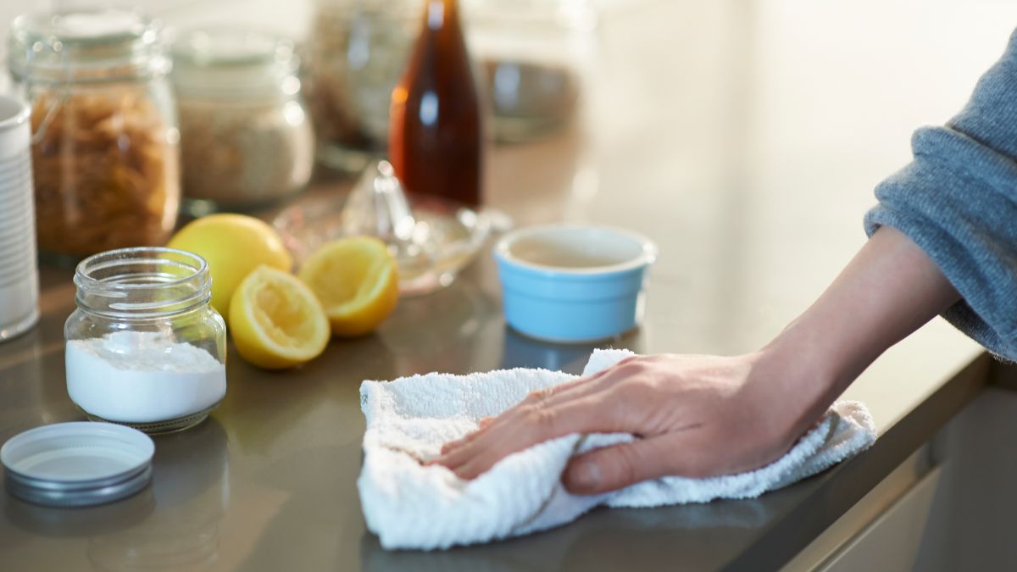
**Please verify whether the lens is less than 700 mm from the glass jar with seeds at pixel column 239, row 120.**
no

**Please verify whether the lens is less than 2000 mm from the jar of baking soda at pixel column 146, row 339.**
yes

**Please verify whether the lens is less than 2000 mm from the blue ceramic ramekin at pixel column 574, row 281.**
yes

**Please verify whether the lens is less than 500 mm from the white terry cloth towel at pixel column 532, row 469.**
no

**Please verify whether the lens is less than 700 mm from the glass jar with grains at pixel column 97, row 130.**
no

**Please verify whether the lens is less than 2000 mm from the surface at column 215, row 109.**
yes

